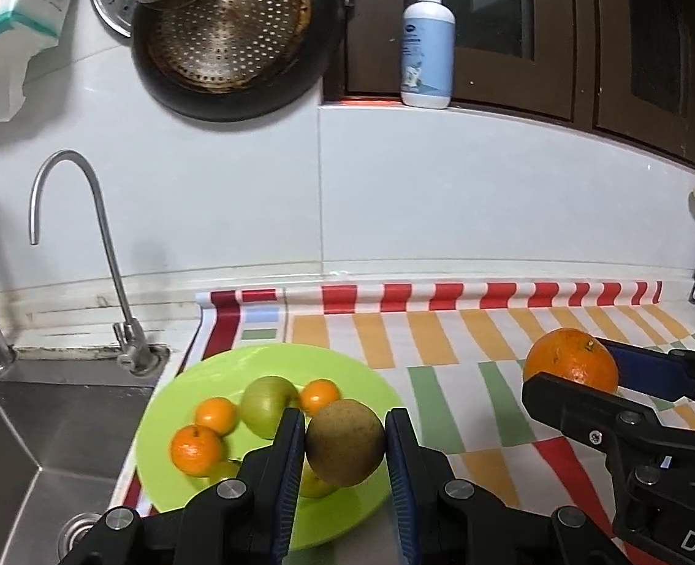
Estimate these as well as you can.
The brown kiwi located at (344, 442) has a depth from the camera of 4.2 inches.
The spot at (493, 113) lies at roughly 17.3 inches from the camera.
Measured in 3D, the distance from the soap bottle located at (429, 42) to the brown kiwi located at (344, 442) is 16.3 inches.
From where the picture was taken, the soap bottle located at (429, 42) is about 13.9 inches away.
The depth of the spot at (586, 107) is 17.5 inches.
The estimated depth of the spot at (160, 554) from the camera is 2.2 inches.
The spot at (225, 337) is at a depth of 16.6 inches.
The spot at (56, 510) appears at a camera distance of 8.1 inches.
